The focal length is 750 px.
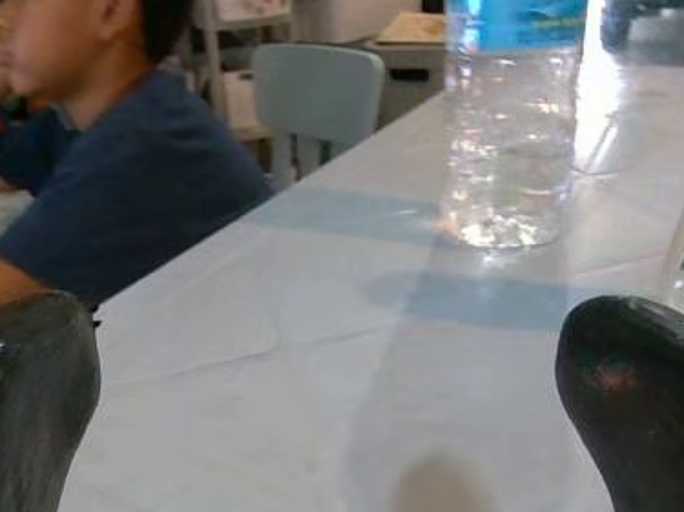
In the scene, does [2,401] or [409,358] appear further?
[409,358]

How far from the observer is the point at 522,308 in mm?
316

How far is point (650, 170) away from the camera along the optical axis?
0.482m

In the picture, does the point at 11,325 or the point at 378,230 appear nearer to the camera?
the point at 11,325

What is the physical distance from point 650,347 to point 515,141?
0.914 ft

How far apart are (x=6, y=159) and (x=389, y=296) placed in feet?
2.150

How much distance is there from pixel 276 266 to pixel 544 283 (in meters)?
0.125

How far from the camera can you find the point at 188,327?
30.8 cm

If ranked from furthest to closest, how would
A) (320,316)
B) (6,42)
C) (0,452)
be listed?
1. (6,42)
2. (320,316)
3. (0,452)

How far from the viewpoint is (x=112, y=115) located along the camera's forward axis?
689 mm

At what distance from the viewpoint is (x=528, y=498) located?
8.31 inches

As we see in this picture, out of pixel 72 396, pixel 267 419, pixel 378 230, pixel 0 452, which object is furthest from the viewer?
pixel 378 230

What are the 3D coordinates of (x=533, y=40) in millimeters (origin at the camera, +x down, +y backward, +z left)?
(-92, -330, -82)

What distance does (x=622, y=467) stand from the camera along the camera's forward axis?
8.8 cm

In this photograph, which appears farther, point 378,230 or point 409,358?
point 378,230

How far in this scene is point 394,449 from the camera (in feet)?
0.758

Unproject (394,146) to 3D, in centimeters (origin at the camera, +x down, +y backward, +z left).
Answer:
(-8.0, -55.9, -3.8)

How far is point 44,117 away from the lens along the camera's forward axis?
810 millimetres

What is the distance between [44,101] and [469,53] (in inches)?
21.69

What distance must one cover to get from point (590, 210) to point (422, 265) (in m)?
0.118

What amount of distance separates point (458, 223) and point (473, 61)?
79mm

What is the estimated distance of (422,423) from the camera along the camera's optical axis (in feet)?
0.797

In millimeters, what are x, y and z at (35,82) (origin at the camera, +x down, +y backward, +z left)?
(-172, -724, 305)
